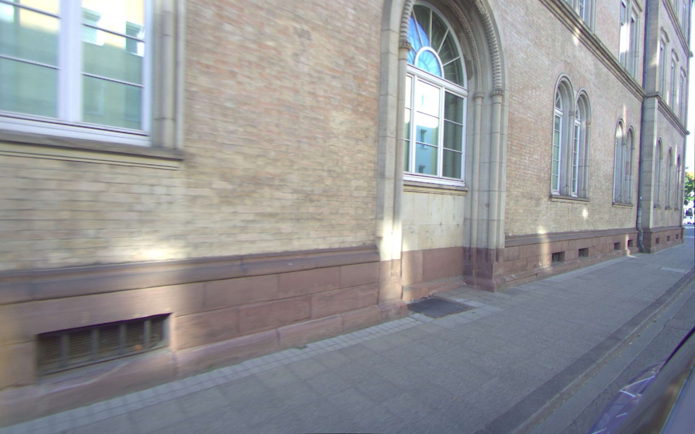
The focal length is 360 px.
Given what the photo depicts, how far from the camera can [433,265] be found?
6.00 m

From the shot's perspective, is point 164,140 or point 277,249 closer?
point 164,140

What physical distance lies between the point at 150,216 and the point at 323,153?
1812 millimetres

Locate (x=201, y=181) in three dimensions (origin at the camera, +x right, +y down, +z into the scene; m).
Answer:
(-1.21, -0.26, 3.07)

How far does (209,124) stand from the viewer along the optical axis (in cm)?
309

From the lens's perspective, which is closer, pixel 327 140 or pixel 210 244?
pixel 210 244

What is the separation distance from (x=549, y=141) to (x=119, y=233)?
8323 mm

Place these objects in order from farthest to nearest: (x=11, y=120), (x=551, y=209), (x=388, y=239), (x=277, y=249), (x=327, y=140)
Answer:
(x=551, y=209), (x=388, y=239), (x=327, y=140), (x=277, y=249), (x=11, y=120)

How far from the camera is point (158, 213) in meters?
2.85

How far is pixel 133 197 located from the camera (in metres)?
2.73

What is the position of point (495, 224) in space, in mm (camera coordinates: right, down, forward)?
(2675, 193, 6318)

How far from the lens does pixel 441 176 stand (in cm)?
614

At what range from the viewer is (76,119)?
302 cm

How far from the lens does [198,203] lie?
3.06 meters

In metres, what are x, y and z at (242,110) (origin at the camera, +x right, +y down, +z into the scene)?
(-0.92, -0.90, 3.28)

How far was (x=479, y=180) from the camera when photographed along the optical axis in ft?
21.3

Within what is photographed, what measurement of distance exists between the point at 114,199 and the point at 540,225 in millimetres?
7870

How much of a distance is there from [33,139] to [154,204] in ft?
2.73

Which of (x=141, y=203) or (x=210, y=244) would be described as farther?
(x=210, y=244)

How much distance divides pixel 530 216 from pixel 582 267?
10.3 ft

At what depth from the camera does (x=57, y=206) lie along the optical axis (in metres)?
2.44

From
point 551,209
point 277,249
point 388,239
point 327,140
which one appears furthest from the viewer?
point 551,209

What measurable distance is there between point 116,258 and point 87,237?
0.24 m
